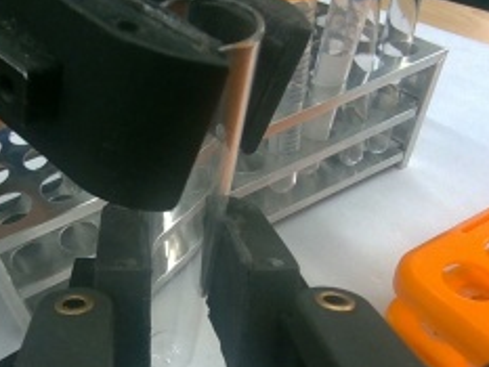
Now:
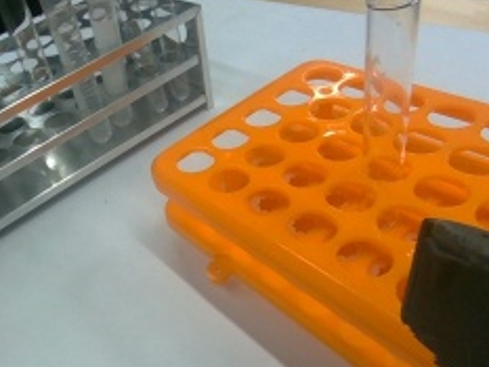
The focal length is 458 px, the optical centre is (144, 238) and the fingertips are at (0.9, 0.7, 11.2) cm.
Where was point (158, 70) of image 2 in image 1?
[367, 120]
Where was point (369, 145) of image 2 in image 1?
out of view
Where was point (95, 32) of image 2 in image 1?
[320, 69]
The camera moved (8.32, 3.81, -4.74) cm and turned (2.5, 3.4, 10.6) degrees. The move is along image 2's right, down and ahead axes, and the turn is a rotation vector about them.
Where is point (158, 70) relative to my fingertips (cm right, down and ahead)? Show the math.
Match in image 1: (367, 120)
Lens distortion: small
With the camera's turn undone = (367, 120) rotated by (-2.5, -3.4, -10.6) degrees = (310, 109)
Shift in x = 310 − 158 = 152 px
Pixels from centre = 310 − 144 = 166 px
Depth = (focal length × move right − pixels from centre × move ahead) / shift = (458 × 8.32 − 166 × (-4.74)) / 152 = (3810.56 − (-786.84)) / 152 = 4597.4 / 152 = 30.2 cm
Right of the camera = (x − centre x) × depth / focal length = (158 − 144) × 30.2 / 458 = 0.9 cm
Down from the camera = (y − centre y) × depth / focal length = (70 − 238) × 30.2 / 458 = -11.1 cm
Offset = (right, down, depth) − fingertips = (0.9, -11.1, 30.2) − (0.9, 0.7, 11.2) = (0.0, -11.8, 19.0) cm
Between the fingers? no
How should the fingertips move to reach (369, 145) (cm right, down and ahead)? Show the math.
Match in image 1: out of view, so can't triangulate
Estimated depth ≈ 18.3 cm
Right of the camera = (x − centre x) × depth / focal length = (369 − 144) × 18.3 / 458 = 9.0 cm
Down from the camera = (y − centre y) × depth / focal length = (145 − 238) × 18.3 / 458 = -3.7 cm
Offset = (right, down, depth) − fingertips = (9.0, -3.7, 18.3) − (0.9, 0.7, 11.2) = (8.1, -4.4, 7.1) cm
Between the fingers? no
